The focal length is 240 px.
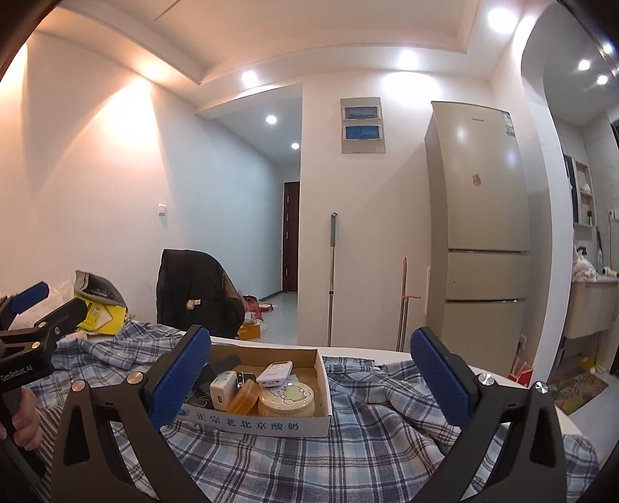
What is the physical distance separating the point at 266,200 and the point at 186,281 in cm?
274.8

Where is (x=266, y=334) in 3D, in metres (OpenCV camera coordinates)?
(-0.455, 0.823, 2.470)

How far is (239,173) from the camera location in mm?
3092

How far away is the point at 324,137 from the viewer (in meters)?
1.65

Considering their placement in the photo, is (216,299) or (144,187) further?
(144,187)

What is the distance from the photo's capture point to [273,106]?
2.21m

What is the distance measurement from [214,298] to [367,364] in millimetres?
1251

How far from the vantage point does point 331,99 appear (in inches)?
63.65

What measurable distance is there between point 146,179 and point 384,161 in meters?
1.94

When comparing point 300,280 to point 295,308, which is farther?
point 295,308

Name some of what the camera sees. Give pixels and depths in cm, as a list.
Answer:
- white remote (274,373): 28.8 cm
- amber disc (243,395): 24.0 cm
- round cream tin (286,400): 24.3 cm
- white charger (222,389): 26.1 cm
- shallow cardboard box (255,423): 22.1 cm
- blue plaid cloth (368,449): 20.2 cm

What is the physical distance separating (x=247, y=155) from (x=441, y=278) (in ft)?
10.25

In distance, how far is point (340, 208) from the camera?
1640 millimetres

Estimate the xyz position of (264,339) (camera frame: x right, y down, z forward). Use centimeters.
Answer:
(-45.0, 83.8, 231.9)

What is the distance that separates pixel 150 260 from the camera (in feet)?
5.77

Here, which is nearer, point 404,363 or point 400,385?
point 400,385

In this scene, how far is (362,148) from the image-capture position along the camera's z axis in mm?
1567

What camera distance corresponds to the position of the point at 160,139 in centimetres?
168.8
